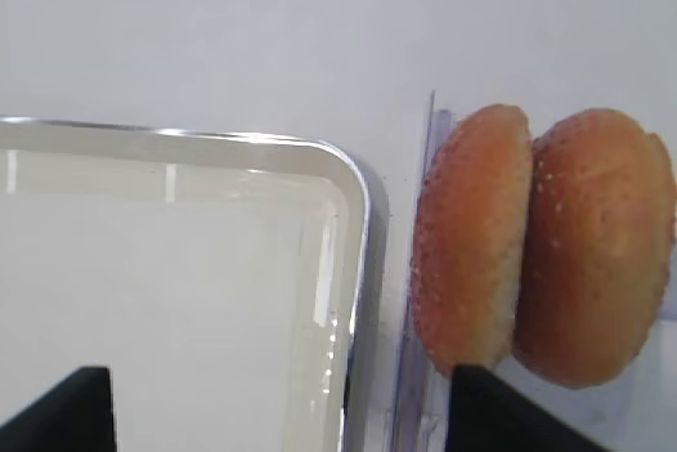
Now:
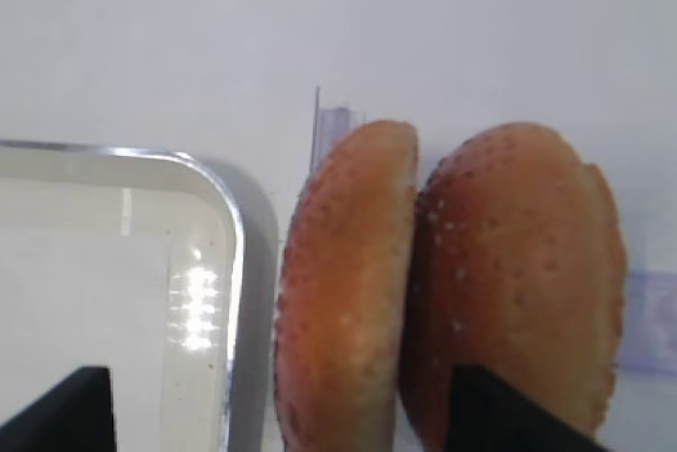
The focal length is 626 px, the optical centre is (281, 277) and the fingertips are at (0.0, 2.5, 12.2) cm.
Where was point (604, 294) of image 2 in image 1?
[663, 217]
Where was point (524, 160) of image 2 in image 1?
[604, 129]
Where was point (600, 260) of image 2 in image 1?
[659, 192]
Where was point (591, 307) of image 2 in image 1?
[654, 223]
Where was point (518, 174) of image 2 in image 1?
[600, 137]
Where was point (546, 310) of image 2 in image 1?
[622, 226]
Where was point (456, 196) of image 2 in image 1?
[553, 157]
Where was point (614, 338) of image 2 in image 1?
[669, 249]
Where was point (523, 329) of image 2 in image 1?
[605, 238]
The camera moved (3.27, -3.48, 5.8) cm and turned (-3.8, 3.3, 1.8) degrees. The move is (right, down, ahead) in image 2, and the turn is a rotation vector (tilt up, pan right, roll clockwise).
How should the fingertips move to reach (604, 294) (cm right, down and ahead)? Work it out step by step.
Match in image 1: (663, 217)
Lens distortion: small
With the camera's turn undone = (663, 217) rotated by (3.8, -3.3, -1.8) degrees = (616, 166)
Parallax in y = 166 - 294 = -128 px
Pixels from centre = 166 - 277 = -111 px
Depth = (focal length × move down - pixels from centre × move ahead) / parallax = (626 × (-3.48) - (-111) × 5.8) / (-128) = (-2178.48 - (-643.8)) / (-128) = -1534.68 / (-128) = 12.0 cm
Right of the camera = (x - centre x) × depth / focal length = (604 - 281) × 12.0 / 626 = 6.2 cm
Down from the camera = (y - centre y) × depth / focal length = (294 - 277) × 12.0 / 626 = 0.3 cm
From the fingertips = (right, down, depth) - fingertips = (6.2, 0.3, 12.0) - (0.0, 2.5, 12.2) = (6.2, -2.2, -0.2) cm
Would the fingertips close on that exact spot? no
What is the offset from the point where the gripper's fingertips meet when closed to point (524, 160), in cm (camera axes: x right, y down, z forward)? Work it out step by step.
Match in image 1: (604, 129)
Lens distortion: small
With the camera's turn undone = (604, 129) rotated by (3.8, -3.3, -1.8) degrees = (560, 80)
Parallax in y = 80 - 160 = -80 px
Pixels from centre = 80 - 277 = -197 px
Depth = (focal length × move down - pixels from centre × move ahead) / parallax = (626 × (-3.48) - (-197) × 5.8) / (-80) = (-2178.48 - (-1142.6)) / (-80) = -1035.88 / (-80) = 12.9 cm
Right of the camera = (x - centre x) × depth / focal length = (524 - 281) × 12.9 / 626 = 5.0 cm
Down from the camera = (y - centre y) × depth / focal length = (160 - 277) × 12.9 / 626 = -2.4 cm
From the fingertips = (right, down, depth) - fingertips = (5.0, -2.4, 12.9) - (0.0, 2.5, 12.2) = (5.0, -4.9, 0.7) cm
Would the fingertips close on that exact spot? no
